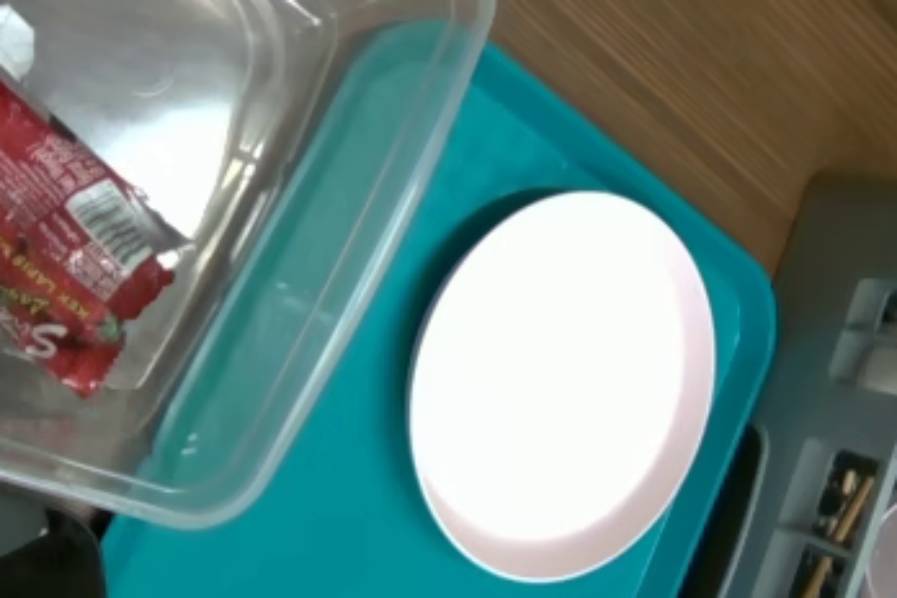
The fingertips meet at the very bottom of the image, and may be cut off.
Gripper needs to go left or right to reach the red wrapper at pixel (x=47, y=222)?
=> Left.
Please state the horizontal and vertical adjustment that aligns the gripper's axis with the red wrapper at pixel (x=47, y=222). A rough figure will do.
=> Left by 14 cm, down by 3 cm.
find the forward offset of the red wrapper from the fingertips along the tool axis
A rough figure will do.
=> Approximately 17 cm.
